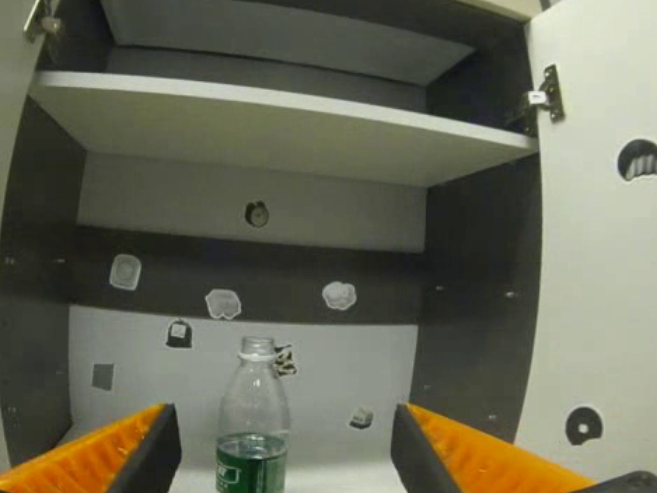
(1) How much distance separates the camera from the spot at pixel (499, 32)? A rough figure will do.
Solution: 0.43m
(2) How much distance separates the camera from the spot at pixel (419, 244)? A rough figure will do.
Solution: 0.63m
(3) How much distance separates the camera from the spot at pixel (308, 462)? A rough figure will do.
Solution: 0.51m
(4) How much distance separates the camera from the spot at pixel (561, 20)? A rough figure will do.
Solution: 0.35m
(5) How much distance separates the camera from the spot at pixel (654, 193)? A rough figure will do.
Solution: 0.27m
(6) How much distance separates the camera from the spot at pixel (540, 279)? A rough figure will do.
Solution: 0.39m
